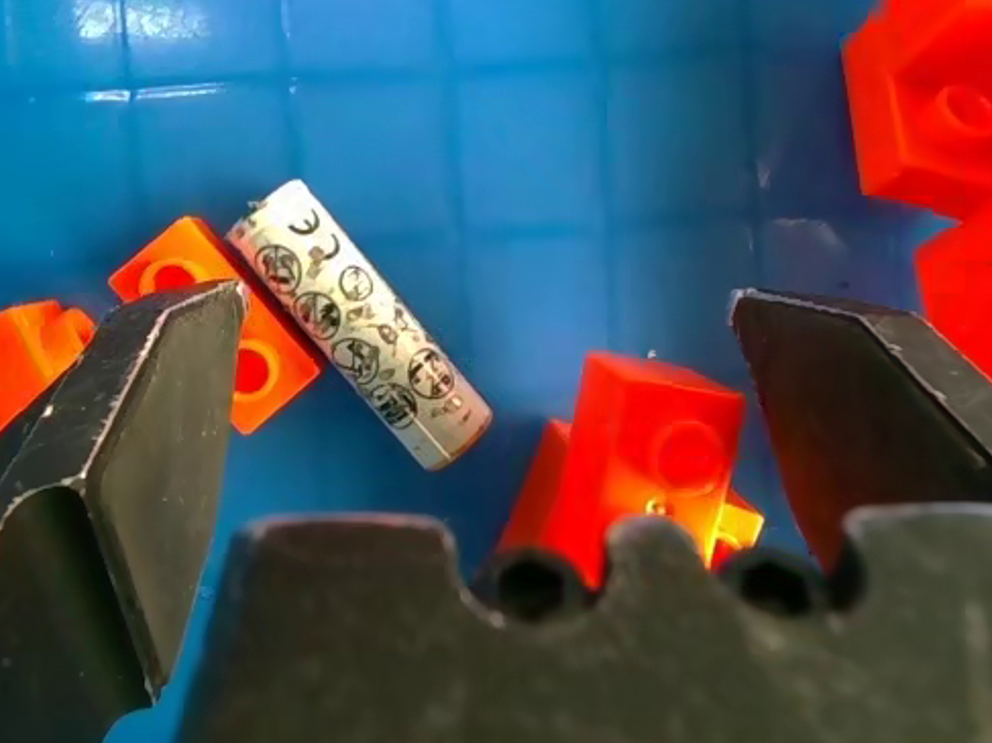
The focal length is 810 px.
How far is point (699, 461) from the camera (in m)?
0.10
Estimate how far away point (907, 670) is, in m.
0.04
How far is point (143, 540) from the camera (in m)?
0.07
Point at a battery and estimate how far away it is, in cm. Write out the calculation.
Position in the image: (302, 253)
Edges: (259, 203), (465, 448)
Size in the image = sqrt((465 - 259)^2 + (448 - 203)^2) = 320 px
Actual size: about 5.0 cm
Distance from the camera = focal length * actual size / size in the image = 810 * 5.0 / 320 = 12.7 cm
